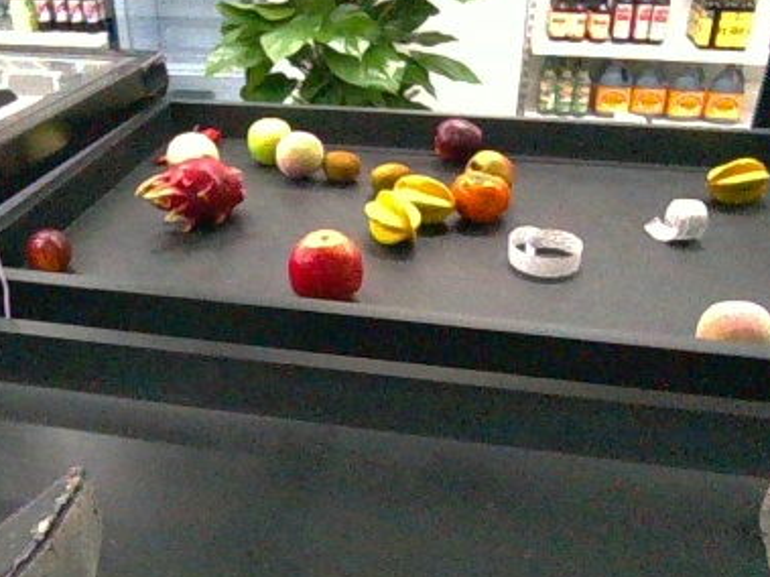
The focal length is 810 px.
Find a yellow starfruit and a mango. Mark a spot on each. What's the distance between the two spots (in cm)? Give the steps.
Yellow starfruit: pixel (409, 212), depth ≈ 116.6 cm
Mango: pixel (738, 181), depth ≈ 128.9 cm
Gap in the image plane ≈ 54.1 cm
Depth gap = 128.9 − 116.6 = 12.3 cm
Total distance = √(gap in the image plane² + depth gap²) = √(54.1² + 12.3²) = 55.5 cm
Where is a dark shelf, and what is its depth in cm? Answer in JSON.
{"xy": [592, 307], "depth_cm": 102.1}
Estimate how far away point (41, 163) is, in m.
1.249
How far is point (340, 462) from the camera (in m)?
0.767
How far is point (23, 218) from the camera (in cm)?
110.7
